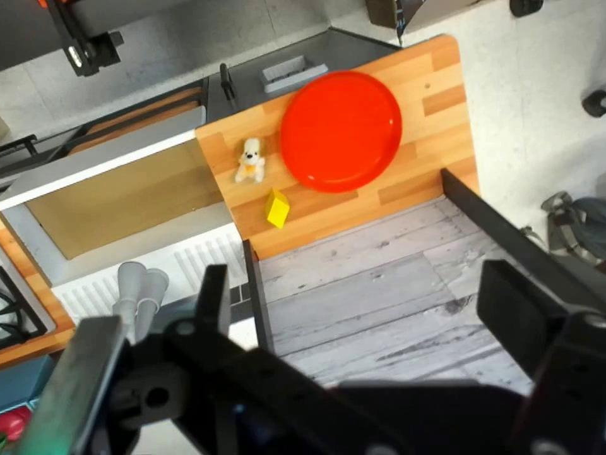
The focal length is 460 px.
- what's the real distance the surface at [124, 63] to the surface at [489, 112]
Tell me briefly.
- About 1025 mm, straight-line.
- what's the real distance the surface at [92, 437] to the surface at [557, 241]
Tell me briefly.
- About 1710 mm, straight-line.
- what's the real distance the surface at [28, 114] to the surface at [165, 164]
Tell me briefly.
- About 618 mm, straight-line.
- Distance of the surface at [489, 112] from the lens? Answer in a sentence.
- The camera is 1393 mm from the surface at [489, 112].
